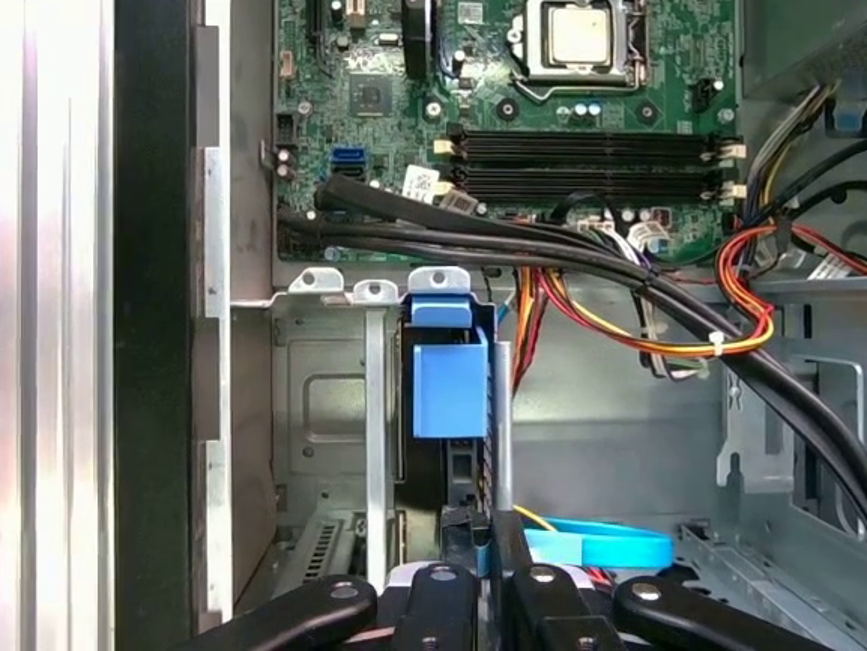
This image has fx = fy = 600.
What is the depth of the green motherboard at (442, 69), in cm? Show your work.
Real size ~ 24.4 cm
Opposite edges: (277, 69), (734, 69)
Size in pixels = 734 - 277 = 457 px
Distance = focal length * real size / size in pixels = 600 * 24.4 / 457 = 32.0 cm
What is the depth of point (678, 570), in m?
0.286
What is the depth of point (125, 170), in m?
0.146
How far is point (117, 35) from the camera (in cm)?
14.6
